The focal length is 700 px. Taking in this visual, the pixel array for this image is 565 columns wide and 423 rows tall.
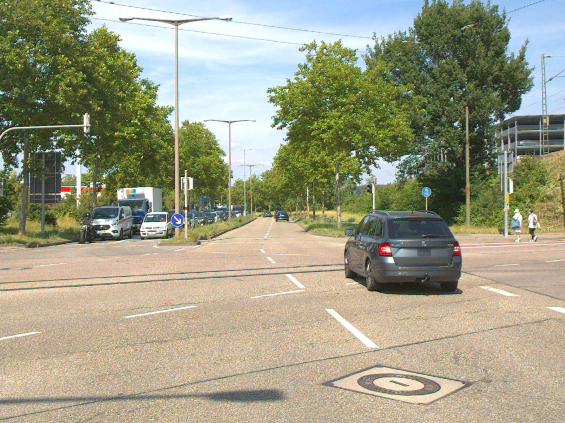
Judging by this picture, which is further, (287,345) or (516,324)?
(516,324)

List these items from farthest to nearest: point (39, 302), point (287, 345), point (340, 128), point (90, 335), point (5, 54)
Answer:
point (340, 128) > point (5, 54) > point (39, 302) > point (90, 335) > point (287, 345)

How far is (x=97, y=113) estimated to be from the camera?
39595 mm

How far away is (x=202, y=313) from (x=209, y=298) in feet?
5.57

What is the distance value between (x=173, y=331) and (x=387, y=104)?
41.5 meters

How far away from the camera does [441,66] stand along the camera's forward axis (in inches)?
2068

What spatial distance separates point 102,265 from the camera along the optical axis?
64.9ft

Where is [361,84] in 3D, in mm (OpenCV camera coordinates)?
(5137, -7918, 45783)

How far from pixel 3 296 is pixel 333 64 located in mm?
38900

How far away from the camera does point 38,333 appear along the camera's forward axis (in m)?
8.50

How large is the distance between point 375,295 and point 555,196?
38941mm

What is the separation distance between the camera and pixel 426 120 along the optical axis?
52367mm

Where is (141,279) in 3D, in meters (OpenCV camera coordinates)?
(-3.09, 1.42, 15.34)

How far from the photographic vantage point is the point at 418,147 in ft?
174

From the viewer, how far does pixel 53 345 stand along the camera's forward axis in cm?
777

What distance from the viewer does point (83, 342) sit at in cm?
793

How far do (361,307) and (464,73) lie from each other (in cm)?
4502

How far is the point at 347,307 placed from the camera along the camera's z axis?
10798mm

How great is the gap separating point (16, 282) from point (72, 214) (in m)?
59.4

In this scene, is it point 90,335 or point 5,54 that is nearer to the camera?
point 90,335

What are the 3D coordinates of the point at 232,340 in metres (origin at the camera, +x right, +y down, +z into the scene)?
(-0.58, 1.41, 8.05)

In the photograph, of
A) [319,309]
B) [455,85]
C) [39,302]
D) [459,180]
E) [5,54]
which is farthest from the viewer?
[459,180]
